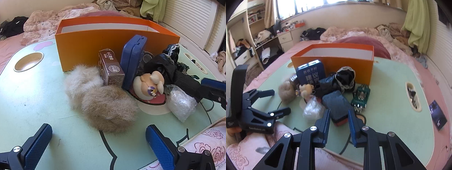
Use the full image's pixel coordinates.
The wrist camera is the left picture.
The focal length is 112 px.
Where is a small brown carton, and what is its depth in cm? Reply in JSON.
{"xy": [111, 68], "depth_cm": 12.0}
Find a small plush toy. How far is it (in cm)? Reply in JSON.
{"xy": [149, 84], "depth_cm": 11.9}
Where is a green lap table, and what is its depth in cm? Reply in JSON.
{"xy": [17, 99], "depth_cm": 14.0}
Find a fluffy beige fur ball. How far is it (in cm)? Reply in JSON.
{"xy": [100, 99], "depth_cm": 10.2}
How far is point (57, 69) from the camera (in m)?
0.185
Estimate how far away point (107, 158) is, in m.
0.094
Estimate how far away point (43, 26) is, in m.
0.641
